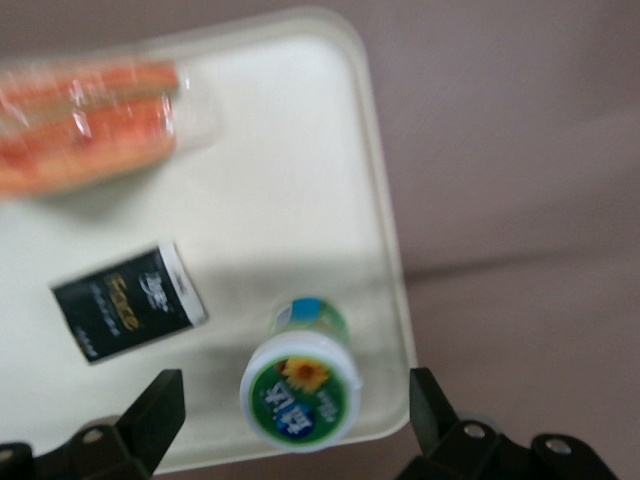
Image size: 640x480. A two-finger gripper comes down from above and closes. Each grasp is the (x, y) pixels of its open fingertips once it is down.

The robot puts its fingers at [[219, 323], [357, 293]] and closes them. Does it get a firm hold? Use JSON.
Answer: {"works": false, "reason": "slips"}

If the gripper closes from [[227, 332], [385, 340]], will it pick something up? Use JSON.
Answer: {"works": true}

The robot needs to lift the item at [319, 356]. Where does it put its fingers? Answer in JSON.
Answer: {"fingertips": [[230, 360], [374, 380]]}

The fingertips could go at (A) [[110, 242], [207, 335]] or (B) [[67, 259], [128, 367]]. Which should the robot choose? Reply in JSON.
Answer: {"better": "B", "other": "blocked"}

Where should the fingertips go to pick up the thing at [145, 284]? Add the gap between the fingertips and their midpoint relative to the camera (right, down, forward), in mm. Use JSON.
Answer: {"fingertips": [[114, 243], [163, 351]], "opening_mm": 77, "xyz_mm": [-120, 38, 248]}

